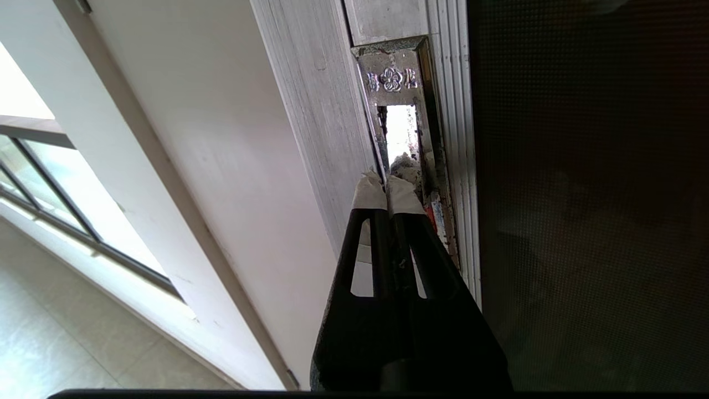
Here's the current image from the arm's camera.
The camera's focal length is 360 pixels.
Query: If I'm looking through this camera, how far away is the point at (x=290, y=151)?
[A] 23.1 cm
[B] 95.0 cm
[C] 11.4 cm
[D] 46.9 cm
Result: [D] 46.9 cm
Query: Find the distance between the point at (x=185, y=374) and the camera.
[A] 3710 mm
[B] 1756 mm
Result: [B] 1756 mm
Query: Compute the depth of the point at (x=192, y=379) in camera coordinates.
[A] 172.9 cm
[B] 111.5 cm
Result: [A] 172.9 cm
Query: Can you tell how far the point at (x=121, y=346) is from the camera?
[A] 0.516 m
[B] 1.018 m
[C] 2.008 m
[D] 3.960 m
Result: [C] 2.008 m
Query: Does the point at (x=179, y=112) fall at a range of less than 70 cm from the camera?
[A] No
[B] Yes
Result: [B] Yes
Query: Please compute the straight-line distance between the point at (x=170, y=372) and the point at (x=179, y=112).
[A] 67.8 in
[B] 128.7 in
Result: [A] 67.8 in
